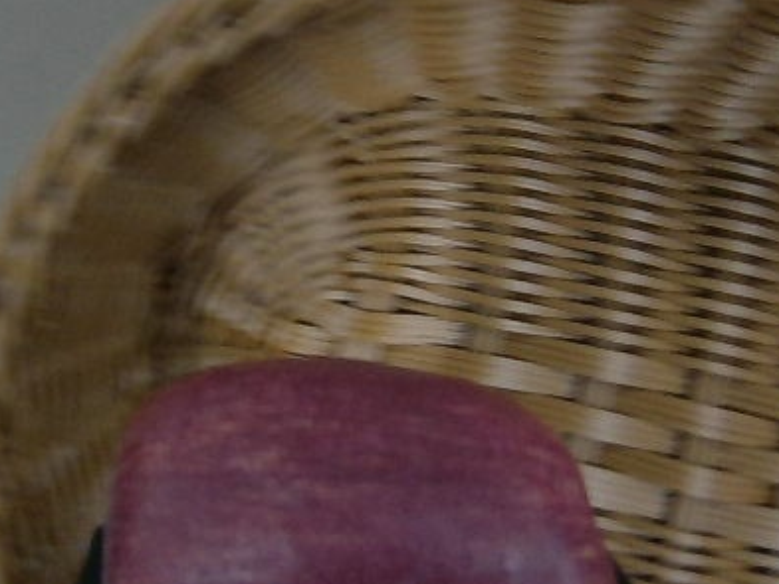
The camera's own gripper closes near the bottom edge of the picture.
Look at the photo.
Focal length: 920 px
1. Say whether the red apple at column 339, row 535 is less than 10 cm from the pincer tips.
yep
